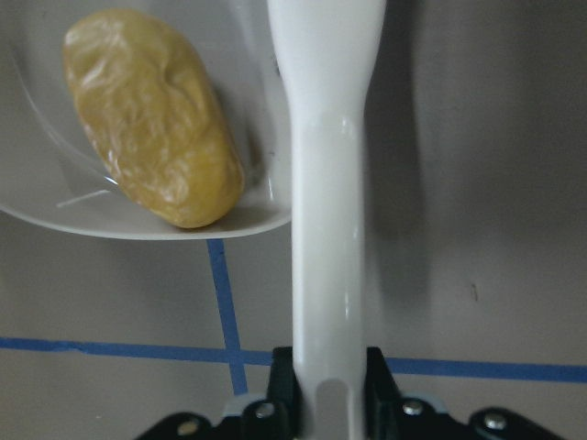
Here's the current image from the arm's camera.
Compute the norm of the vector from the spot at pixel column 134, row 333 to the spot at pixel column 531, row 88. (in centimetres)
26.2 cm

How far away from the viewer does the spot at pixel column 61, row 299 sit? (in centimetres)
28.3 cm

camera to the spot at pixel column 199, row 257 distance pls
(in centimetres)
24.7 cm

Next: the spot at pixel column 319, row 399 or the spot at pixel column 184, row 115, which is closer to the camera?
the spot at pixel column 319, row 399

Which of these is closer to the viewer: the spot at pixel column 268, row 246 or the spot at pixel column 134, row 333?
the spot at pixel column 268, row 246

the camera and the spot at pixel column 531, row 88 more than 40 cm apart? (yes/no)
no

